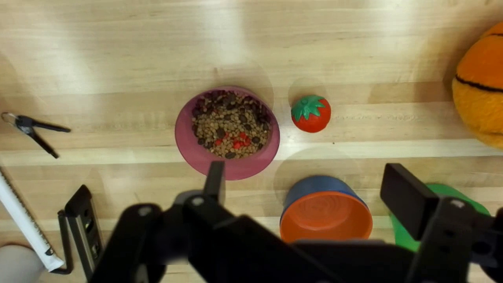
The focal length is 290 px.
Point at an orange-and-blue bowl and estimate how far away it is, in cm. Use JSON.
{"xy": [325, 214], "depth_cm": 42.5}
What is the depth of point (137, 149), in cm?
39.3
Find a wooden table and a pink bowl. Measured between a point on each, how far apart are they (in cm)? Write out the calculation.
Wooden table: at (118, 71), depth: about 34.2 cm
Pink bowl: at (241, 168), depth: about 36.5 cm
Offset in the image plane: about 18.6 cm
Depth offset = 36.5 - 34.2 = 2.3 cm
Distance = sqrt(offset in the image plane^2 + depth offset^2) = sqrt(18.6^2 + 2.3^2) = 18.7 cm
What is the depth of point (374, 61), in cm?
32.7
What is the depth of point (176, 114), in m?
0.365
